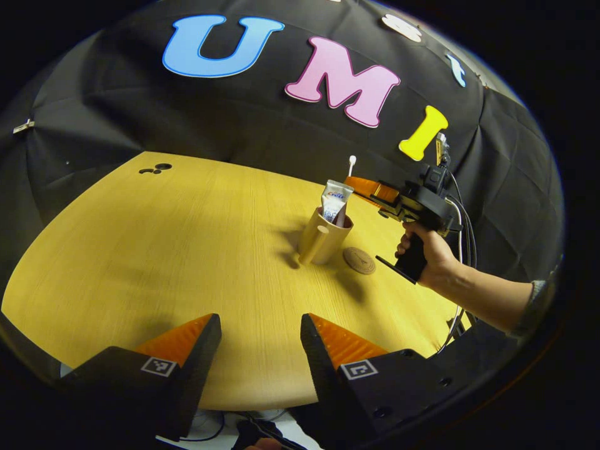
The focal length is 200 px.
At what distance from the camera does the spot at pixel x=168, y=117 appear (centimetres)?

43.5

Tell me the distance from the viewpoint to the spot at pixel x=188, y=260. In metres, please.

0.273

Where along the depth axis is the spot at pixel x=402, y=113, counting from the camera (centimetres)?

56.2

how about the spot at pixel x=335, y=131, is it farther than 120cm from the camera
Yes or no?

no

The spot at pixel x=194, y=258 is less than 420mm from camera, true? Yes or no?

yes

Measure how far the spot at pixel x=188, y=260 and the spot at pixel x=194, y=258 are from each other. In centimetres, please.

1.0

